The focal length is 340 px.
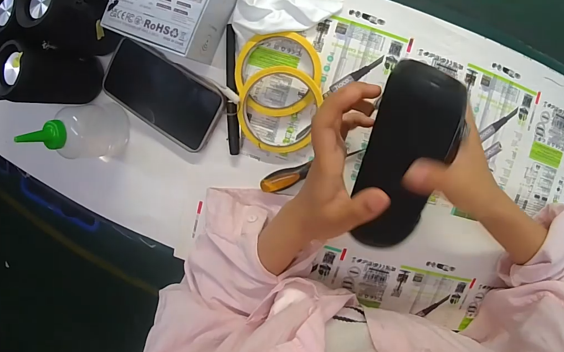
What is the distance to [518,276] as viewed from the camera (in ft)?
1.010

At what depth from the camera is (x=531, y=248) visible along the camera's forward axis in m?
0.281

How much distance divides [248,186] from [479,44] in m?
0.312

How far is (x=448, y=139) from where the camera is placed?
0.227 metres

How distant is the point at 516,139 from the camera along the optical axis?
0.335 metres

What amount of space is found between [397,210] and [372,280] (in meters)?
0.159

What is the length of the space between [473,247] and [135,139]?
443 mm

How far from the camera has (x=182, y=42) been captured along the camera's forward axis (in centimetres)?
29.6

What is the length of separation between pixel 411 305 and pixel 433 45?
321mm

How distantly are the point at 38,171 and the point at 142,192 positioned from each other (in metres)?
0.199

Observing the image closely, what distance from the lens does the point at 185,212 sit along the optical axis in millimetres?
405

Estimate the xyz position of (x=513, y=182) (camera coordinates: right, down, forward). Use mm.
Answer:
(280, 17, 346)

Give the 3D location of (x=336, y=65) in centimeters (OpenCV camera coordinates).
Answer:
(5.8, -12.0, 35.1)

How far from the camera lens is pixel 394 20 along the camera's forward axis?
0.329 m

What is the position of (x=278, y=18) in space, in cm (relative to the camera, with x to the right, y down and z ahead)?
(-0.7, -16.5, 33.3)

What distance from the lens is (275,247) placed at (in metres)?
0.318

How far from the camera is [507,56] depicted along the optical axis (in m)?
0.314
